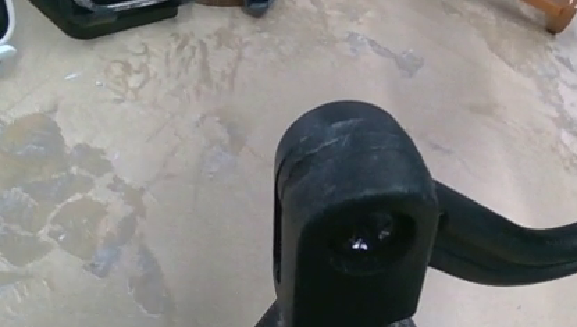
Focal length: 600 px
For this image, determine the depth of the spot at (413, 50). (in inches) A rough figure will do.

I'd estimate 17 in.

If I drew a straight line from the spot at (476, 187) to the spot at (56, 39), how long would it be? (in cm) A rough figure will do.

Looks like 24 cm.

